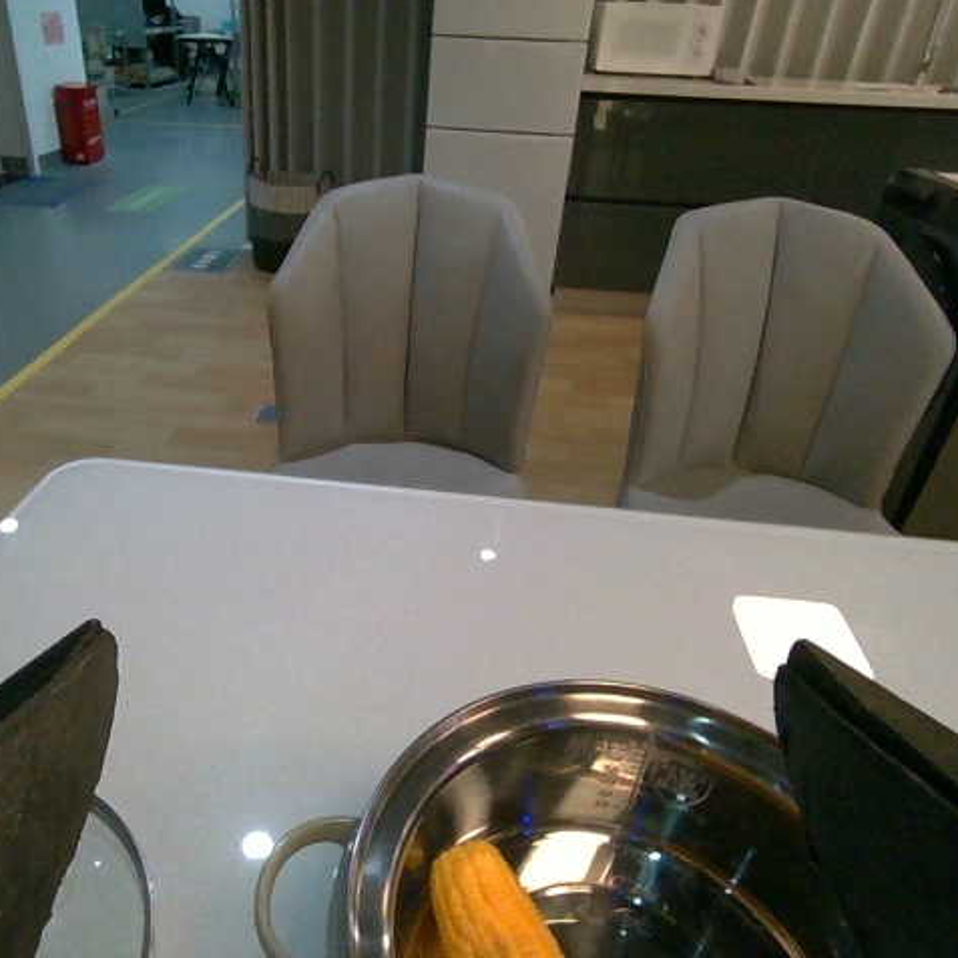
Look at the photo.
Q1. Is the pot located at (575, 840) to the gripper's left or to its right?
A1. right

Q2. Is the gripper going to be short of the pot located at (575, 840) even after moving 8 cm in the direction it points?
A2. yes

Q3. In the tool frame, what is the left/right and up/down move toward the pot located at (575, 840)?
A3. 9.4 cm to the right / 28.0 cm down

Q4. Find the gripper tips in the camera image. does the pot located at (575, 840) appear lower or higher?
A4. lower

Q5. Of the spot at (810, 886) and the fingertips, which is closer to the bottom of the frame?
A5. the spot at (810, 886)

